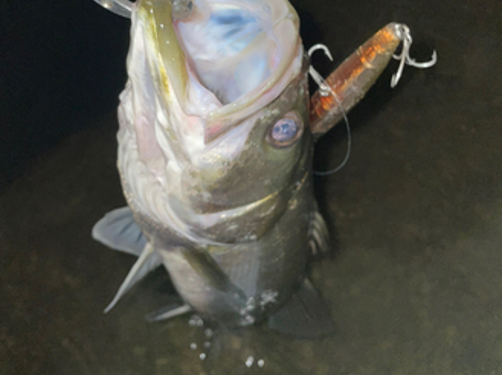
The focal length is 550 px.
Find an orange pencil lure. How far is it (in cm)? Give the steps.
Pixel: (359, 75)
Edges: (310, 116), (409, 32)
Span in the image = sqrt((409 - 310)**2 + (116 - 32)**2) = 130 px
Physical span ~ 8.8 cm
Depth = focal length * physical span / span in the image = 550 * 8.8 / 130 = 37.2 cm
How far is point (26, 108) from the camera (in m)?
0.441
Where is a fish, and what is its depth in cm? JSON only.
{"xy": [228, 154], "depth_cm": 30.0}
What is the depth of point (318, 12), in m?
0.471
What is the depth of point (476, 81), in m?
0.453
